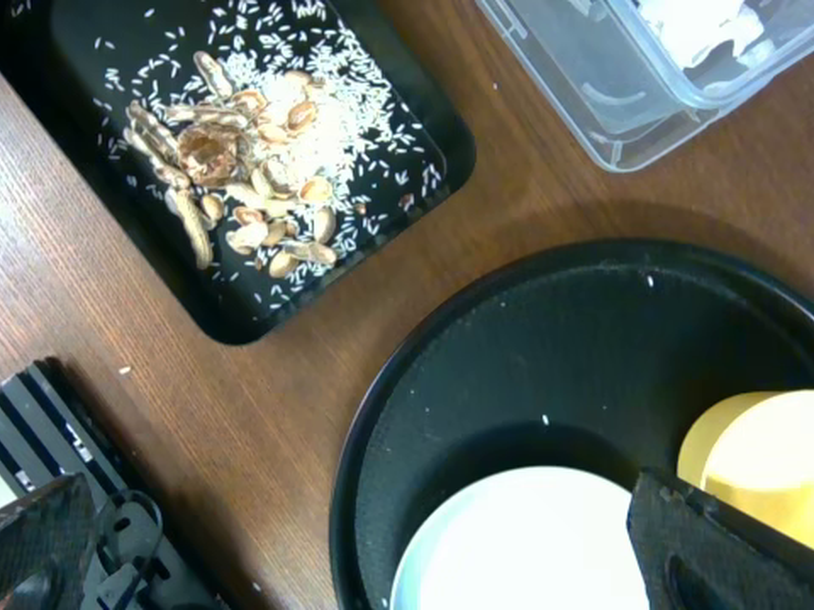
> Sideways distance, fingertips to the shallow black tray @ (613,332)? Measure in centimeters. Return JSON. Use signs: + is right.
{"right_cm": 15.8}
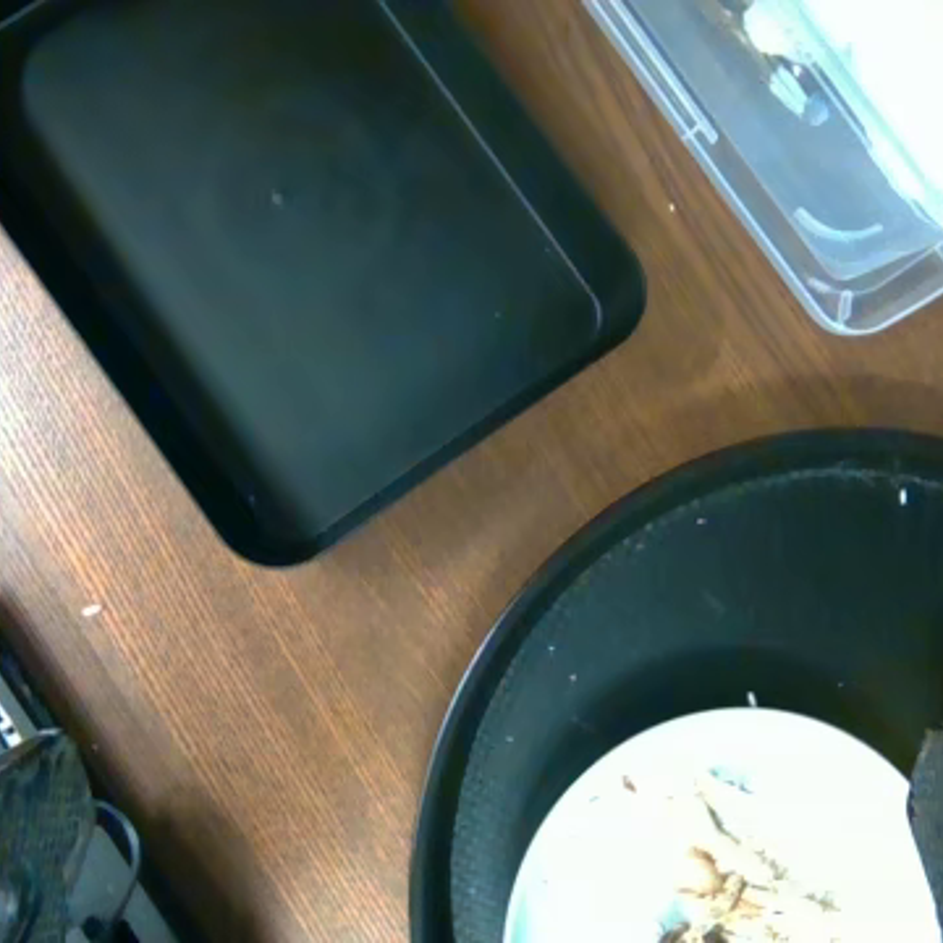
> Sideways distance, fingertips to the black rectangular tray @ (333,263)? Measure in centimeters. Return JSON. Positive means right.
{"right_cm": -7.3}
